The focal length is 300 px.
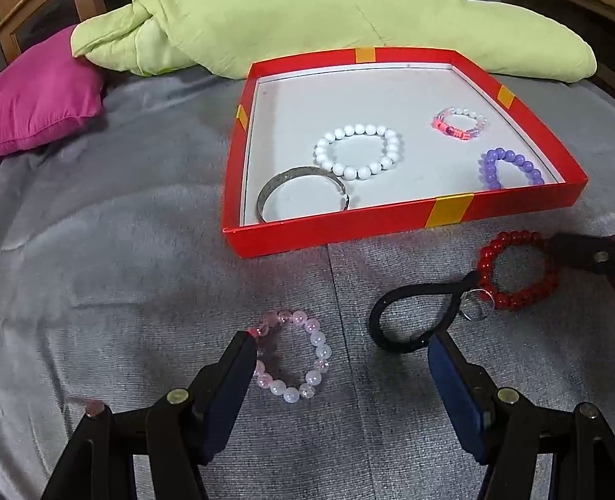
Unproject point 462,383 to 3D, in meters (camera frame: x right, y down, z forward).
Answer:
(0.046, 0.041, 0.077)

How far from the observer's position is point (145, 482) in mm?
115

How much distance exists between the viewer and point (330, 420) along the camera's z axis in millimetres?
129

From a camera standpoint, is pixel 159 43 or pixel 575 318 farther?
pixel 159 43

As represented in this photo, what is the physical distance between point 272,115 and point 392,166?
0.141 meters

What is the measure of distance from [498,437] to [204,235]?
0.203 meters

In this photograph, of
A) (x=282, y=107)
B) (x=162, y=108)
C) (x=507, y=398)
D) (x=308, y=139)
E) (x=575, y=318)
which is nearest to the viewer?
(x=507, y=398)

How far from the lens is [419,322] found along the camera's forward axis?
148mm

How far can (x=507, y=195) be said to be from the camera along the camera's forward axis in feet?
0.521

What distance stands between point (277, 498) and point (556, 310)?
0.615 ft

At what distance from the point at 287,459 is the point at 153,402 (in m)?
0.082

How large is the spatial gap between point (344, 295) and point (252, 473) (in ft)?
0.354

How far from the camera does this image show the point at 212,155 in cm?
26.2

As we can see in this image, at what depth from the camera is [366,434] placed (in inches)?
4.82

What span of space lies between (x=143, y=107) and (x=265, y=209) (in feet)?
1.197

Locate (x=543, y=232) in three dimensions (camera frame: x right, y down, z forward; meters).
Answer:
(0.165, -0.014, 0.165)

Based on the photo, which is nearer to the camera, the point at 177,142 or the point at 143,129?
the point at 177,142

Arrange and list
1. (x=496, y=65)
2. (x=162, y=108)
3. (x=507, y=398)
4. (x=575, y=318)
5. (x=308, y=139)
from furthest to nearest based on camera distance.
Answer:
(x=162, y=108), (x=496, y=65), (x=308, y=139), (x=575, y=318), (x=507, y=398)

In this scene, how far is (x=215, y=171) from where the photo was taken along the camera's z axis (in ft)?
0.814

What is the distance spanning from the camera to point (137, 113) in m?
0.395

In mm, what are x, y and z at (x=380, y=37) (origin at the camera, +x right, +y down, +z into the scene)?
(89, -283, 321)

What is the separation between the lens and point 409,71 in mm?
313
